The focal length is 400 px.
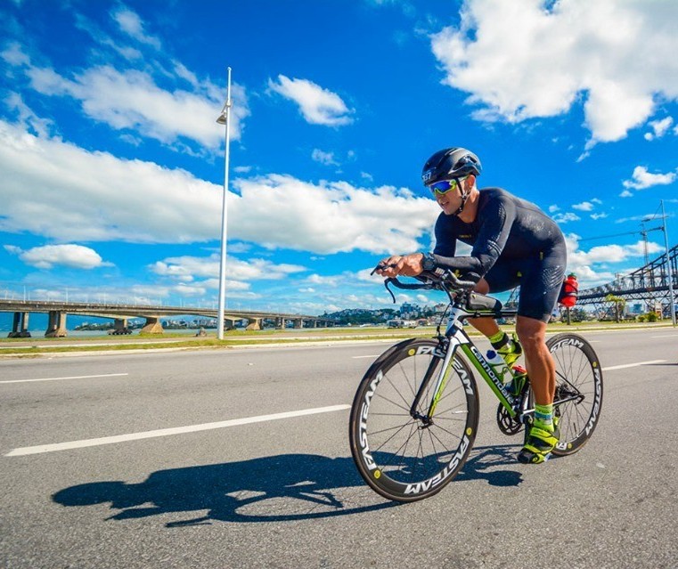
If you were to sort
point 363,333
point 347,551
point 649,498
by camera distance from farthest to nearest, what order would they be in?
point 363,333 → point 649,498 → point 347,551

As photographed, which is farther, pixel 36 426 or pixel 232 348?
pixel 232 348

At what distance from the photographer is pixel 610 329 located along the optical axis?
27.3 m

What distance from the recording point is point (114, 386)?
232 inches

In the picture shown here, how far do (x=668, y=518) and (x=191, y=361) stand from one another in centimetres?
902

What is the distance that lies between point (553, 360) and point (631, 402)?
2600 millimetres

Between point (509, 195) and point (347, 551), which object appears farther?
point (509, 195)

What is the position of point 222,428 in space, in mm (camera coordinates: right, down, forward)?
(-1042, 1288, 3592)

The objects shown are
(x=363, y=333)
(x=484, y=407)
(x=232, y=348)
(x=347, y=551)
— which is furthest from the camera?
(x=363, y=333)

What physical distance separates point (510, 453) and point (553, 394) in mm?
556

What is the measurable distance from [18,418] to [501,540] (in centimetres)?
452

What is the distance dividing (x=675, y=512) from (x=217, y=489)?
2.39 meters

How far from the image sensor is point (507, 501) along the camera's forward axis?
7.06ft

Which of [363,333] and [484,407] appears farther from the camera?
[363,333]

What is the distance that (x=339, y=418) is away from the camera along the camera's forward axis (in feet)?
12.9

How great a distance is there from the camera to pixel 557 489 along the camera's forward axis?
7.60 ft

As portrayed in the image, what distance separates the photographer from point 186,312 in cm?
7481

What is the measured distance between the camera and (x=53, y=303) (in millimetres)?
61750

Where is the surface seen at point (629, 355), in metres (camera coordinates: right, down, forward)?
(6.89, 1.69, 9.54)

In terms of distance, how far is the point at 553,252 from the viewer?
284cm

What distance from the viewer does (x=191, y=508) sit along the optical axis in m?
2.04

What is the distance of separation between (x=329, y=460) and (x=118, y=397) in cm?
352

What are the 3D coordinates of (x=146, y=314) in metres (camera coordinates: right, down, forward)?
(-34.79, 5.48, 72.75)
